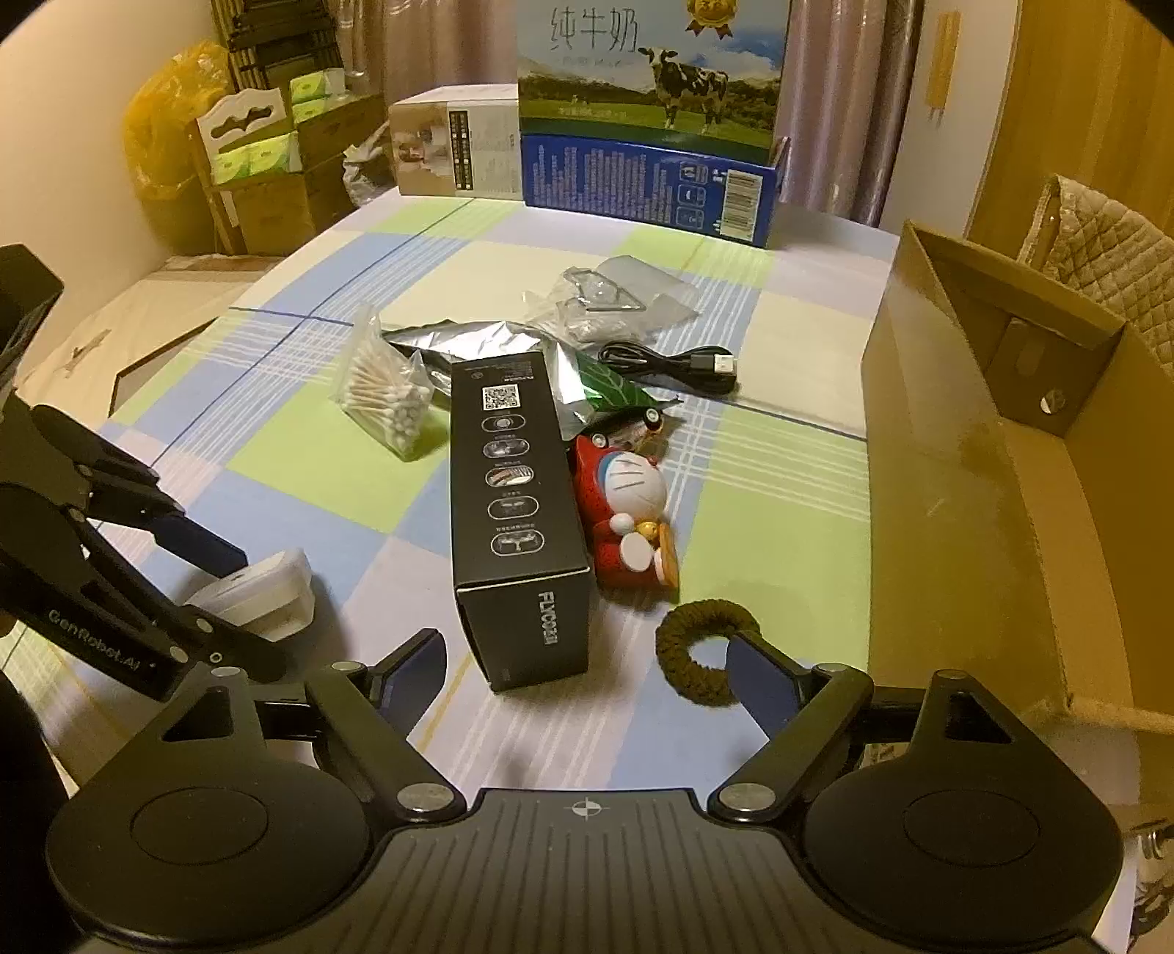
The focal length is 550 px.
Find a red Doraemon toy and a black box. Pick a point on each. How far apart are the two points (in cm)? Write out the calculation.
Red Doraemon toy: at (621, 492), depth ≈ 24.1 cm
Black box: at (523, 581), depth ≈ 16.7 cm
Difference across the image ≈ 4.6 cm
Depth difference = 24.1 − 16.7 = 7.4 cm
Straight-line distance = √(difference across the image² + depth difference²) = √(4.6² + 7.4²) = 8.7 cm
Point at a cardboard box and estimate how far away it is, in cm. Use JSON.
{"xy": [454, 137], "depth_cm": 52.3}
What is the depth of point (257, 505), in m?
0.286
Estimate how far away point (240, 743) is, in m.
0.059
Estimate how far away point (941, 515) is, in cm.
18.2
